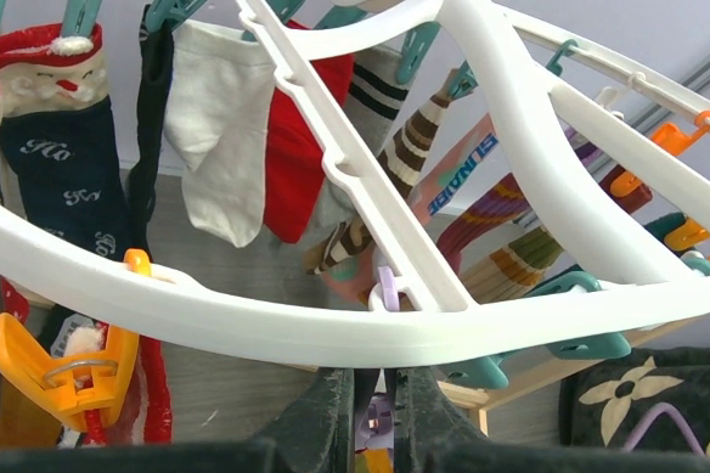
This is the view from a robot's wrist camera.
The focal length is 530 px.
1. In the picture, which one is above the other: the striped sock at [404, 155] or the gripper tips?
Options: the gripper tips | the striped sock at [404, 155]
the striped sock at [404, 155]
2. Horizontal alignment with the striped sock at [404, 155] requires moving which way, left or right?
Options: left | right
right
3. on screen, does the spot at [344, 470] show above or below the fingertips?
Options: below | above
below
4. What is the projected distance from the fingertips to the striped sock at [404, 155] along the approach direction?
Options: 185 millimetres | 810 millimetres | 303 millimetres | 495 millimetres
303 millimetres
